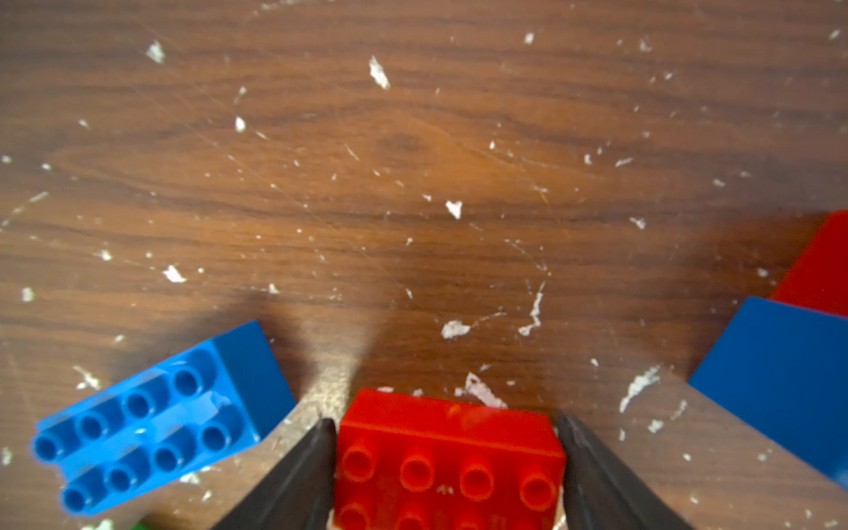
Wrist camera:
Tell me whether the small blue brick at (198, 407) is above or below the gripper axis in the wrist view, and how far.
up 1.7 centimetres
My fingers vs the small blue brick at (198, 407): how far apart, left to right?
left 6.9 centimetres
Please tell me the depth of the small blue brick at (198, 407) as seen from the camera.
8.4 centimetres
